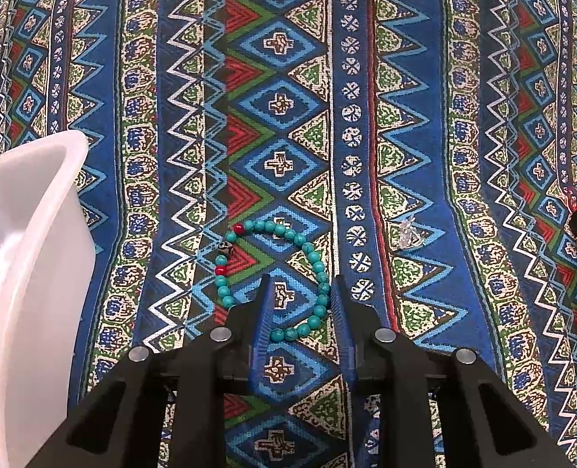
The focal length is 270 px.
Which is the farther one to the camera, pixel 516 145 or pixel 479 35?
pixel 516 145

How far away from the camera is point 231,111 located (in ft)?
0.453

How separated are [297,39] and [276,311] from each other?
14.2 centimetres

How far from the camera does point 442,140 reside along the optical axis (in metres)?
0.146

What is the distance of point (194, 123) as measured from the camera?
140mm

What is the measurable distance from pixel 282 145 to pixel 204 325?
10.2cm

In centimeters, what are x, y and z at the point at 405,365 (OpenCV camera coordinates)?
(3.0, 3.5, 6.1)

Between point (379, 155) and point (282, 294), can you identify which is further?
point (379, 155)

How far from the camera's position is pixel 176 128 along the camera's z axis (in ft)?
0.458

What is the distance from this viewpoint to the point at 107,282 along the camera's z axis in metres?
0.132

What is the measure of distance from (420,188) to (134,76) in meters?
0.187

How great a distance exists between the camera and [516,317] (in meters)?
0.101

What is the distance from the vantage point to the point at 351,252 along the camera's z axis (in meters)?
0.133

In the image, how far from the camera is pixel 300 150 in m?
0.147

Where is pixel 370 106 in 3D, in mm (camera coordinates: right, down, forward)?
(47, -74, 140)

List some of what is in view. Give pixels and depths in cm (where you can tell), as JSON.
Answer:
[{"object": "patterned tablecloth", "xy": [456, 106], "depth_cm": 13.8}, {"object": "turquoise bead bracelet", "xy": [275, 277]}]
